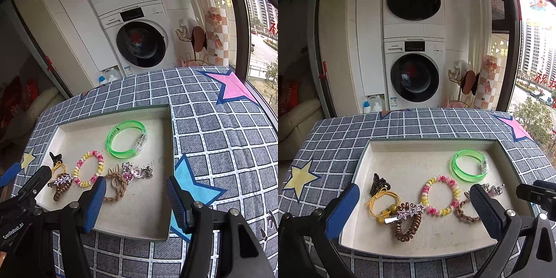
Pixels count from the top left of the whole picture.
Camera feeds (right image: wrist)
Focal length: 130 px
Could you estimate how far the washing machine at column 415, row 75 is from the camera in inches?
45.2
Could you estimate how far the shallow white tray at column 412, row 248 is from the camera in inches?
5.3
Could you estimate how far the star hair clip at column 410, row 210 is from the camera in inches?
6.4
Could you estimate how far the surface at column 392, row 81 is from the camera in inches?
48.6
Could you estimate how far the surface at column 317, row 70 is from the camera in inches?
30.5
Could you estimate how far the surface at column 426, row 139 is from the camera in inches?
10.6
